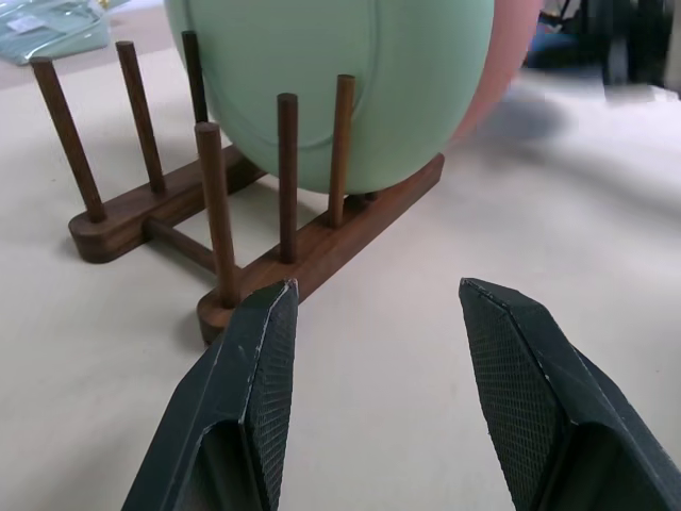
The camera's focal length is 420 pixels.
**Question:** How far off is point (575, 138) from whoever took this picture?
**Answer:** Approximately 0.358 metres.

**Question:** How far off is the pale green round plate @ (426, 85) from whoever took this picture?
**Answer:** Approximately 0.172 metres.

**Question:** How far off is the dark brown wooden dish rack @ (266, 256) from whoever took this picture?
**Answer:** Approximately 0.197 metres.

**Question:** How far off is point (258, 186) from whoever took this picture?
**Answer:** Approximately 0.276 metres.

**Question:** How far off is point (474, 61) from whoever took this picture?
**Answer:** Approximately 0.172 metres.

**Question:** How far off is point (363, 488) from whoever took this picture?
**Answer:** Approximately 0.136 metres.

